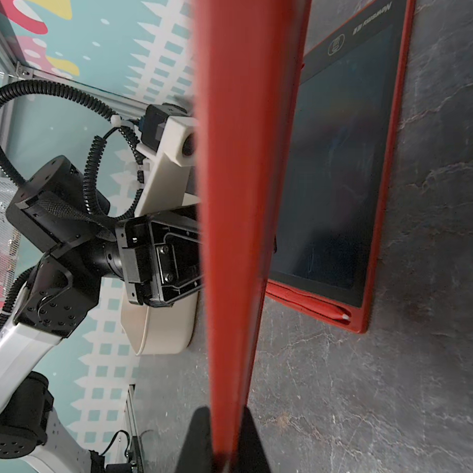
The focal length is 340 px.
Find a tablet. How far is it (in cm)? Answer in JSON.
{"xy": [352, 75], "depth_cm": 26.5}
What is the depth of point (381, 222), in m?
0.217
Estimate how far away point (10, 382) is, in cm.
39.3
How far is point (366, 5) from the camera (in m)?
0.260
